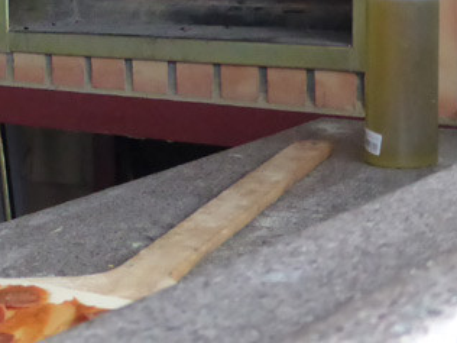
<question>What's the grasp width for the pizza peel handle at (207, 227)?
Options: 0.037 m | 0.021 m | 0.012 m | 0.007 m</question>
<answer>0.037 m</answer>
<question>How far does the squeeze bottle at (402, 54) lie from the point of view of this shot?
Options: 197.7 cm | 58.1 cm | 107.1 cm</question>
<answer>197.7 cm</answer>
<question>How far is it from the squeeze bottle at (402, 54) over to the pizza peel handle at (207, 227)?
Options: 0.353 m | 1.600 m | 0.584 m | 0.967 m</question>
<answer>0.353 m</answer>
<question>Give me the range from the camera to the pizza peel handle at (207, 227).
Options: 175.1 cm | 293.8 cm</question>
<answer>175.1 cm</answer>
